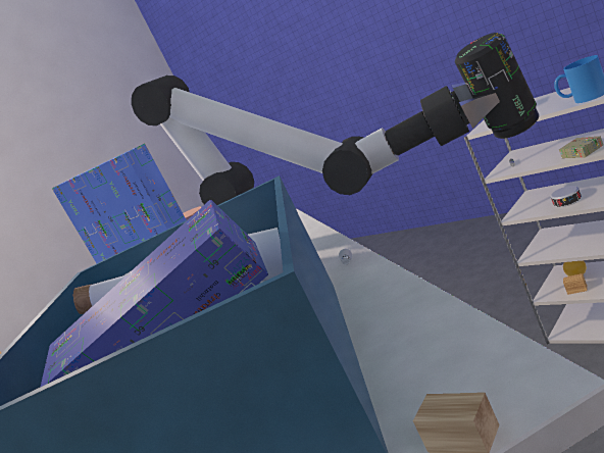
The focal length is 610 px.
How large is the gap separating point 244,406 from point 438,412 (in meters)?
0.139

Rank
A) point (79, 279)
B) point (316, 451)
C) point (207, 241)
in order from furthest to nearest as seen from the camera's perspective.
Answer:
point (79, 279), point (207, 241), point (316, 451)

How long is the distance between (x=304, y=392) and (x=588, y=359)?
1.775 m

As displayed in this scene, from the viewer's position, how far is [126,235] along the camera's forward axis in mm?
1128

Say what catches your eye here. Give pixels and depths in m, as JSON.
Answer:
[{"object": "jar", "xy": [502, 79], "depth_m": 0.845}, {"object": "box", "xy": [162, 290], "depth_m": 0.514}, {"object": "block", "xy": [456, 423], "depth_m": 0.420}]

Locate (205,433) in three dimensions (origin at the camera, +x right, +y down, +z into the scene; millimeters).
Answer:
(-69, 148, 435)

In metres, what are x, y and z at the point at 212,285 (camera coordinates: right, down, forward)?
(-0.077, 0.050, 0.523)

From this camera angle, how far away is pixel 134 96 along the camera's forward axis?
1.043 meters

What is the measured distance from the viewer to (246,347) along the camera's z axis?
0.421 metres

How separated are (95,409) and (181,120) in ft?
2.278

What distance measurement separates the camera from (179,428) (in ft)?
1.421

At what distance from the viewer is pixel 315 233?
1116 millimetres

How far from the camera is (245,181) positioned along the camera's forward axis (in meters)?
1.092

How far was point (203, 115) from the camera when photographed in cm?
101.7

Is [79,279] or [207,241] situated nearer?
[207,241]

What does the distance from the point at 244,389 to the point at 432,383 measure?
182mm

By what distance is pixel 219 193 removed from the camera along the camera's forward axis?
3.497 ft
